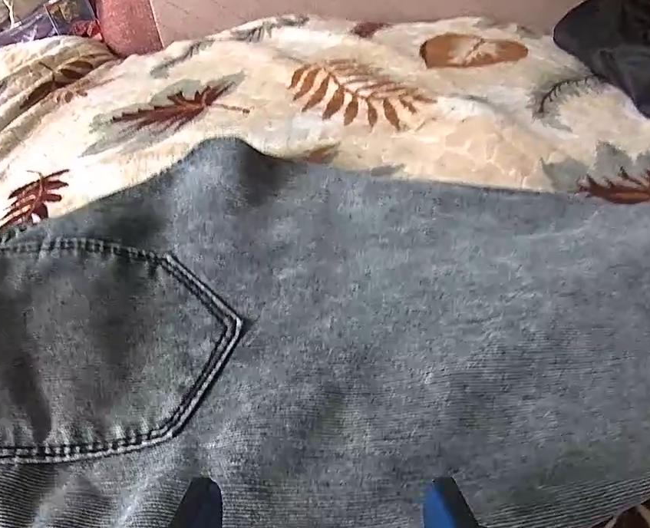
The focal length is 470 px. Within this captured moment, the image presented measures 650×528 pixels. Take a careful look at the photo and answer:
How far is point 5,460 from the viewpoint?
0.450 ft

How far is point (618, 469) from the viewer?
139 millimetres

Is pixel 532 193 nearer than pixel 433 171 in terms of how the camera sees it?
Yes

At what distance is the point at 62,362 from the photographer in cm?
16.6

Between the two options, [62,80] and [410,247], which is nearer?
[410,247]

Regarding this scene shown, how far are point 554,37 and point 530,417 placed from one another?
1.666 ft

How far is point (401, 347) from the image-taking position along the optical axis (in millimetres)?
189

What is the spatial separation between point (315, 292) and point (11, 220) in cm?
25.6

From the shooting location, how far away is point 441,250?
0.756 feet

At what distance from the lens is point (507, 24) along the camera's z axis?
565mm

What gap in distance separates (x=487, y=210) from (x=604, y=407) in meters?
0.122

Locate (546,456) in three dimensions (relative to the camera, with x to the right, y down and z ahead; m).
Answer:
(0.085, 0.069, 0.153)

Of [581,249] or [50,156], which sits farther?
[50,156]

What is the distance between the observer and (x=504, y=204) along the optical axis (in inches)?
9.90

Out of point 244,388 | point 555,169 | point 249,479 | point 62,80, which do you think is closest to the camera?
point 249,479

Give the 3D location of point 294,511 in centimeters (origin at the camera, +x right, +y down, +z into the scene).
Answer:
(-1.0, 8.1, 13.9)

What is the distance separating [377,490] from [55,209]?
294 millimetres

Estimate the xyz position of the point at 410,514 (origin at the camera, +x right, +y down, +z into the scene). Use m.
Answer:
(0.030, 0.083, 0.141)

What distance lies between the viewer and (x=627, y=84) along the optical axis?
0.374m

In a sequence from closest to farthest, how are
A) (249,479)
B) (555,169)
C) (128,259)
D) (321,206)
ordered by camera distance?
(249,479)
(128,259)
(321,206)
(555,169)

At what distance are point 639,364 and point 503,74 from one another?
1.099 feet

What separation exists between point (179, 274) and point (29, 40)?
60.6cm

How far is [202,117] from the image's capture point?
0.377 m
